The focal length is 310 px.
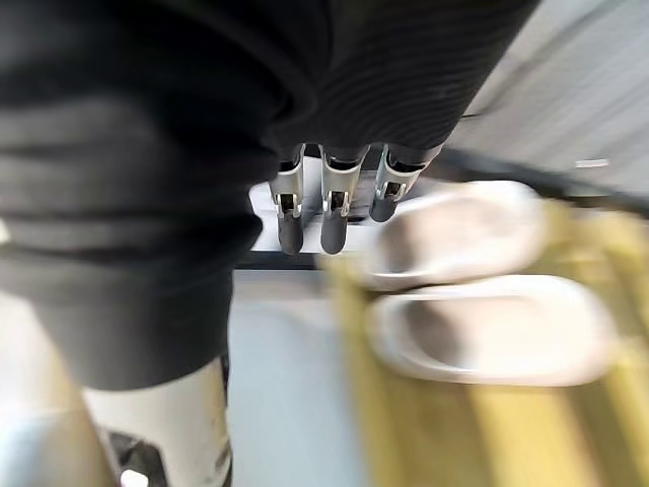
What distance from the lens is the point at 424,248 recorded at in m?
0.33

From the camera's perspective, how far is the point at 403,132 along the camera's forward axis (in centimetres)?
7.5

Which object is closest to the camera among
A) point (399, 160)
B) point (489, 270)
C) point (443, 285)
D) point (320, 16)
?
point (320, 16)

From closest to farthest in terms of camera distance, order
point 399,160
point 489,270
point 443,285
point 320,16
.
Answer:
1. point 320,16
2. point 399,160
3. point 489,270
4. point 443,285

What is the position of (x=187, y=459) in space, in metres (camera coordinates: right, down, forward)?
(-0.025, 0.039, 0.059)

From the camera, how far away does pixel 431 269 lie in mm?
320

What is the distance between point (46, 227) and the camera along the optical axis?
1.69 inches

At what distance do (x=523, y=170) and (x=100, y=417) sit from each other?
1.223ft

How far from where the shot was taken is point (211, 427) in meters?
0.06

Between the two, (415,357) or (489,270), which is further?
(415,357)

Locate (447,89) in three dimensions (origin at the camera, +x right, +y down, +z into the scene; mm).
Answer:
(27, -34, 62)

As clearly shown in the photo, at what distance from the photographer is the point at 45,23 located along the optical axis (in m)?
0.03

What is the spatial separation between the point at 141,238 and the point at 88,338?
0.02 meters

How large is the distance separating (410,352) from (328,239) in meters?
0.21

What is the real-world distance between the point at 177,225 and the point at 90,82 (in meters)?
0.02

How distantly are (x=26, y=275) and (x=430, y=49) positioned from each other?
0.238ft

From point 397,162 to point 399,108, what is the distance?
0.05 meters

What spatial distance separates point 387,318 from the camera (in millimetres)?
342

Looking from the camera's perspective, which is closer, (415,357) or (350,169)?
(350,169)

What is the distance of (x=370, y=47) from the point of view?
49 mm

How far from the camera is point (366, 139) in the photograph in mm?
75

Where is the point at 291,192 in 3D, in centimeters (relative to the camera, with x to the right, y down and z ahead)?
(-1.0, -2.7, 12.8)

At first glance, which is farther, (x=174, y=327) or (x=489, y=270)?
(x=489, y=270)
